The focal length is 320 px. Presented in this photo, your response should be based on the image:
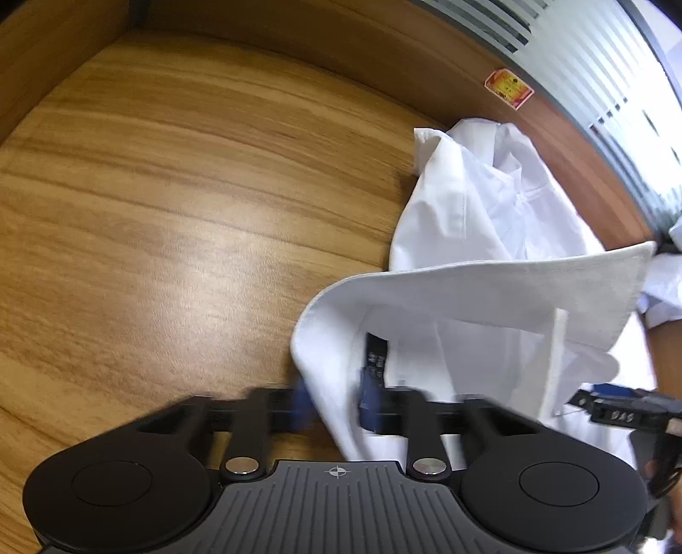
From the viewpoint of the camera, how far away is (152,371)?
13.5 cm

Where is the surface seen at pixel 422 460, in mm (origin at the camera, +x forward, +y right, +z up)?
(61, 17, -37)

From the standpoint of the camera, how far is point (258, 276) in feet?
0.592

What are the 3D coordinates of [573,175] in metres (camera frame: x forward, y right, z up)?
(0.405, 0.389, 0.194)

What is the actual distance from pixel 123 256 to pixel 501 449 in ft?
0.626

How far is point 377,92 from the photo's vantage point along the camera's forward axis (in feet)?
1.089

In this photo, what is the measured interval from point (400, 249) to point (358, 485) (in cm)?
17.6

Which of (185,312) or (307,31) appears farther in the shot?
(307,31)

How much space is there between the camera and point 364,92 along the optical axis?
0.318 meters

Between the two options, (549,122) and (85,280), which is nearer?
(85,280)

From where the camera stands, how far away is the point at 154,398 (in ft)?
0.429

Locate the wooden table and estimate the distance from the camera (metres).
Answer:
[171, 213], 0.170 metres

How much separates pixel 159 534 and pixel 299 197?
0.209 m

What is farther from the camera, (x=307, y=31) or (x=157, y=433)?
(x=307, y=31)

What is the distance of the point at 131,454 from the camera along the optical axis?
0.053 metres

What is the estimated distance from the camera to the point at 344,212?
0.225 metres

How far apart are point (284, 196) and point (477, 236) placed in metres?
0.136

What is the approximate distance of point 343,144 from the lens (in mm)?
258
